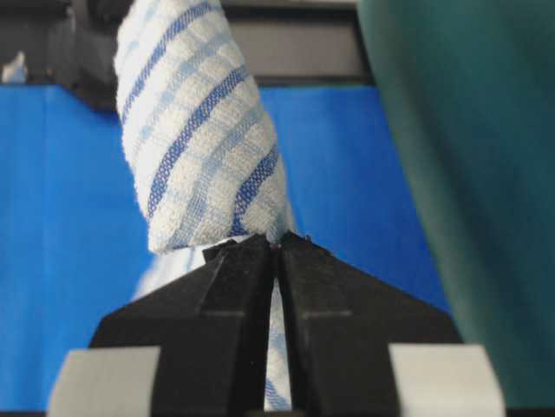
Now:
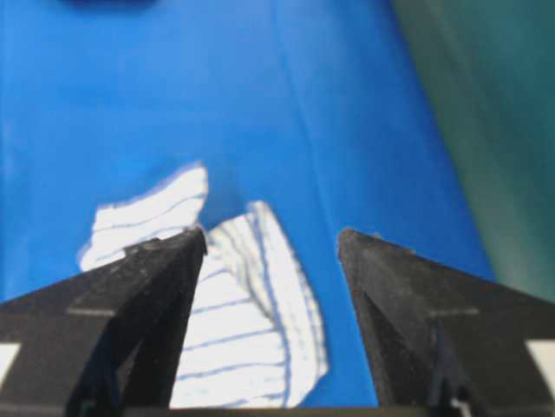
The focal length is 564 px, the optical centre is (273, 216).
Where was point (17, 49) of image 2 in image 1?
[45, 150]
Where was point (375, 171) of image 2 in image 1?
[353, 250]
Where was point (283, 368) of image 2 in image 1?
out of view
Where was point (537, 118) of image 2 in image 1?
[487, 211]
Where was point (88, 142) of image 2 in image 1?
[105, 231]
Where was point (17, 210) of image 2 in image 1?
[44, 292]
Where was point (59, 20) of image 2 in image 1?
[81, 123]
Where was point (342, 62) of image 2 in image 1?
[325, 152]
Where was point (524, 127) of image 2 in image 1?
[477, 217]
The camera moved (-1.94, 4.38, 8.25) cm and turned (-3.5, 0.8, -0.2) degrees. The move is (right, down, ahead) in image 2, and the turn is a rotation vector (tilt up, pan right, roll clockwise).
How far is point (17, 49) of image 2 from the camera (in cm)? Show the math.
Same point in image 1: (45, 150)
Lens distortion: small
Without the rotation = (45, 150) rotated by (3.5, -0.8, 0.2) degrees = (34, 113)
Parallax in y = 113 − 49 = 64 px
Pixels from centre = 113 − 216 = -103 px
Depth = (focal length × move down − pixels from centre × move ahead) / parallax = (564 × 4.38 − (-103) × 8.25) / 64 = (2470.32 − (-849.75)) / 64 = 3320.07 / 64 = 51.9 cm
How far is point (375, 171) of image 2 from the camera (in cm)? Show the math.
Same point in image 1: (353, 250)
Lens distortion: small
Without the rotation = (353, 250) rotated by (3.5, -0.8, 0.2) degrees = (345, 216)
Parallax in y = 216 − 171 = 45 px
Pixels from centre = 216 − 216 = 0 px
Depth = (focal length × move down − pixels from centre × move ahead) / parallax = (564 × 4.38 − 0 × 8.25) / 45 = (2470.32 − 0) / 45 = 2470.32 / 45 = 54.9 cm
